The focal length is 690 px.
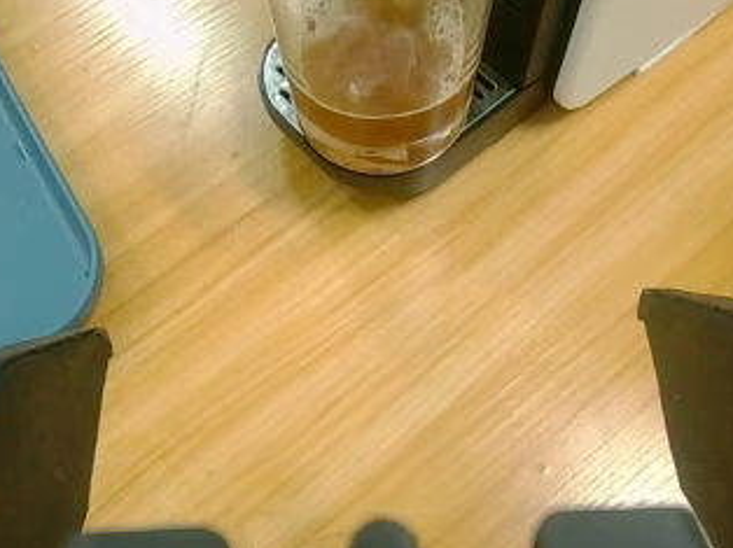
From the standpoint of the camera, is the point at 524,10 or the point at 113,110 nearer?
the point at 524,10

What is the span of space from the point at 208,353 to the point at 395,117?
0.343ft

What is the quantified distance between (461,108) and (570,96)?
0.202 ft

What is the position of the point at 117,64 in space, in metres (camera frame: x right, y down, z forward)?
(-0.107, -0.089, 0.316)

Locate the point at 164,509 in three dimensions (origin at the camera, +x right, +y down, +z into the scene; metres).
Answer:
(-0.068, 0.079, 0.224)

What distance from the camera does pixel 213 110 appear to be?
0.304 m

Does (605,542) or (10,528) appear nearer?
(605,542)

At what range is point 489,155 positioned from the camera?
0.958 ft

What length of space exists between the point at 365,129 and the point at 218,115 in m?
0.090

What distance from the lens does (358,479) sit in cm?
22.9

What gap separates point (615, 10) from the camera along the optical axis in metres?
0.255

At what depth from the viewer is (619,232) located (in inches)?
10.78

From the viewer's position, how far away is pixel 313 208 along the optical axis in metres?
0.281

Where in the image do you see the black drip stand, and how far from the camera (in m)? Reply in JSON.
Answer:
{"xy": [416, 183], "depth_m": 0.271}

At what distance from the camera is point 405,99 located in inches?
9.01

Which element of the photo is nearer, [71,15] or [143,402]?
[143,402]

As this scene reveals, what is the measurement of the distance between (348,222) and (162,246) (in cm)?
7.3

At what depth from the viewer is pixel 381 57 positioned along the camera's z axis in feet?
0.699
